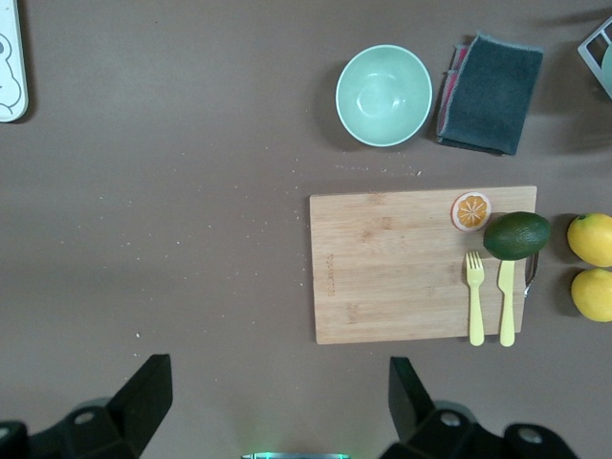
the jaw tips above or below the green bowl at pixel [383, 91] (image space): below
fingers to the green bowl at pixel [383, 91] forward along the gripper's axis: 14.0 inches
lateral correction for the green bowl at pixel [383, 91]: right
